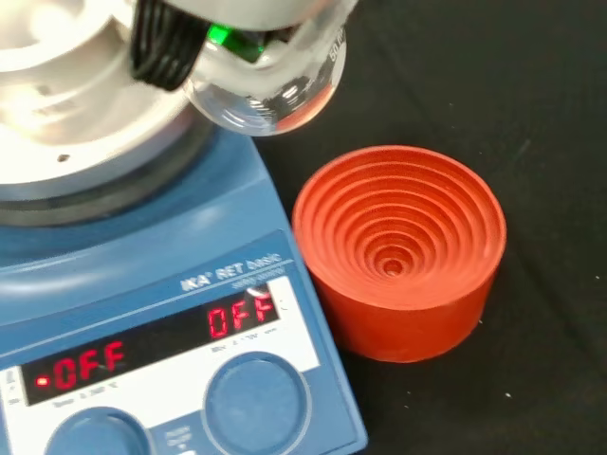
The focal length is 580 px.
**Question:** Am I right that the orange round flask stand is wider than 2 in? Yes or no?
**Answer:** yes

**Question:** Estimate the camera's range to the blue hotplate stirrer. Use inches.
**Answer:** ~9.2 in

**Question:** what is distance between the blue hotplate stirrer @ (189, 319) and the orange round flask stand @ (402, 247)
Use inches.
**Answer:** ~4.4 in

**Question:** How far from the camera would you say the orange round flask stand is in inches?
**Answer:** ~11.3 in

